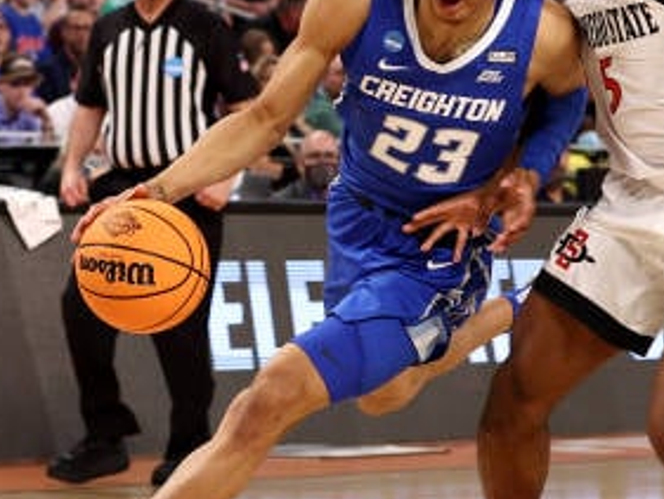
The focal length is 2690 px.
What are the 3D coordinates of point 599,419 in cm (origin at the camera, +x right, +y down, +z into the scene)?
(144, 92, 1448)

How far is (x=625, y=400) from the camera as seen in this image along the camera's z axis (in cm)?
1458

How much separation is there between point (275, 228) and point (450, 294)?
6027 mm

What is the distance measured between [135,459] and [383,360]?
5.79 metres

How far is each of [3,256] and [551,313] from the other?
538 cm

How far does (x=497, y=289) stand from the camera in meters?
13.9

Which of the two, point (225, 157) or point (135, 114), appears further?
point (135, 114)

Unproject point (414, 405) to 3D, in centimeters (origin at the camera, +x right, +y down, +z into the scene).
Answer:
(42, 79, 1363)

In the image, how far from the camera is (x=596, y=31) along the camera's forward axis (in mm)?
7469

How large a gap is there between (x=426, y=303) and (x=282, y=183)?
8473 millimetres

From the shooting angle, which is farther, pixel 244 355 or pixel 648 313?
pixel 244 355

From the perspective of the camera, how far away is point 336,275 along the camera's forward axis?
298 inches

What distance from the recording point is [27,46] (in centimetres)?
1694

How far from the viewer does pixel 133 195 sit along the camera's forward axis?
7164mm

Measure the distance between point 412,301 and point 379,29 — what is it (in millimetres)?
743

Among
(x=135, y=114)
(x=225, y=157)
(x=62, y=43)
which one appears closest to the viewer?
(x=225, y=157)

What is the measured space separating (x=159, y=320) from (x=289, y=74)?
0.76 metres

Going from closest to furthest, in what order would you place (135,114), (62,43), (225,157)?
1. (225,157)
2. (135,114)
3. (62,43)

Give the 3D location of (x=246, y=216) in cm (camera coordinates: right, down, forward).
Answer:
(-42, -16, 1330)

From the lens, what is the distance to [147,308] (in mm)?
7223

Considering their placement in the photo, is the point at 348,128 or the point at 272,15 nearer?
the point at 348,128

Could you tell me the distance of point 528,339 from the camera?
7537 millimetres

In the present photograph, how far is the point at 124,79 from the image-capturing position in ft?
37.9
